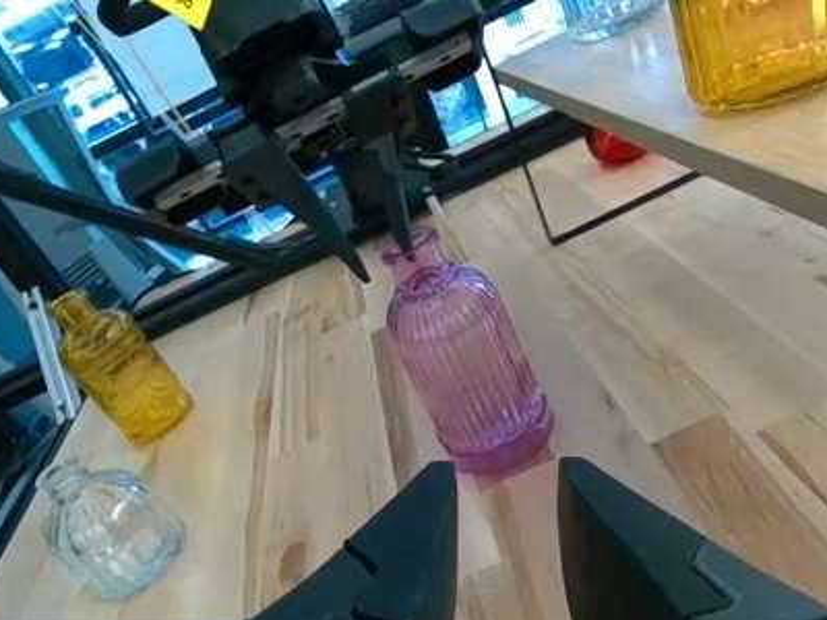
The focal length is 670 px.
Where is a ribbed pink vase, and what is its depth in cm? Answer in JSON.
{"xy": [447, 321], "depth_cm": 30.6}
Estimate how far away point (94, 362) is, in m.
0.52
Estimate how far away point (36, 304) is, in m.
0.70
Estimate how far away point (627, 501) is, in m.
0.09
